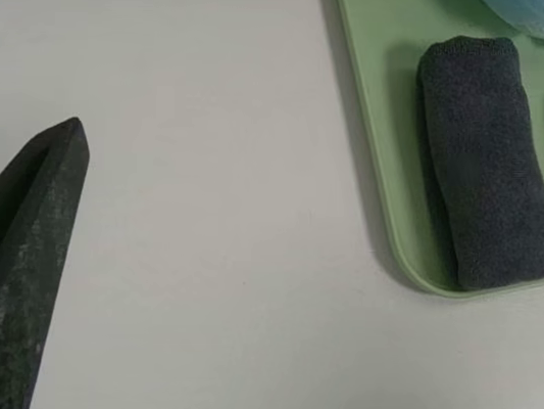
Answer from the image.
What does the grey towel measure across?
5.0 cm
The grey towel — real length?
Maybe 12.5 cm.
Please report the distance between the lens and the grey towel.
About 32.8 cm.
